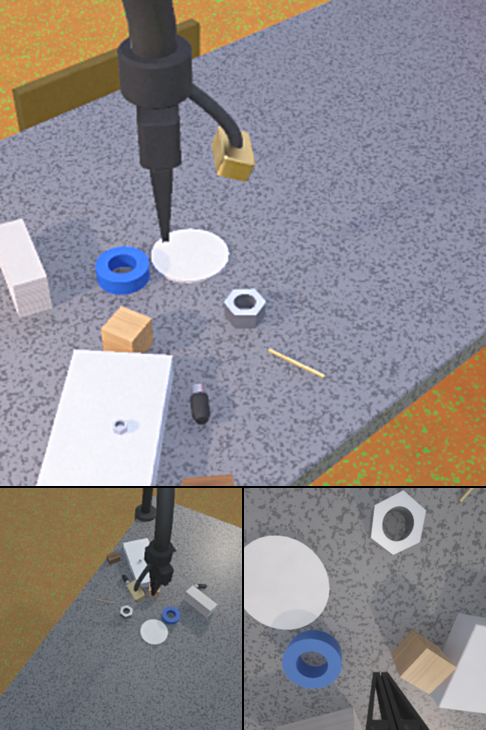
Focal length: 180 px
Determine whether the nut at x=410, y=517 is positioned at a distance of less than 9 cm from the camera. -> no
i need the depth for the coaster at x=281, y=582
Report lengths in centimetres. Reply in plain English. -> From the lens, the coaster at x=281, y=582 is about 16.1 cm away.
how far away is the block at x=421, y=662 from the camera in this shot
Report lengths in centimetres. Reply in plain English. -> The z-distance from the camera to the block at x=421, y=662 is 16.6 cm.
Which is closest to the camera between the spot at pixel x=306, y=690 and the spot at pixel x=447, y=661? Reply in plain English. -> From the camera's viewpoint, the closer of the spot at pixel x=306, y=690 and the spot at pixel x=447, y=661 is the spot at pixel x=447, y=661.
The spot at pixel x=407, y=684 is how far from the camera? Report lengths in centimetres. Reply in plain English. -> The spot at pixel x=407, y=684 is at a depth of 22.0 cm.
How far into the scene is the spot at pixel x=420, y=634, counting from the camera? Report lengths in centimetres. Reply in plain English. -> In this image, the depth of the spot at pixel x=420, y=634 is roughly 19.9 cm.
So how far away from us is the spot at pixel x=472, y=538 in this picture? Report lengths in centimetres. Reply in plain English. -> Seen from the camera, the spot at pixel x=472, y=538 lies at a depth of 17.0 cm.
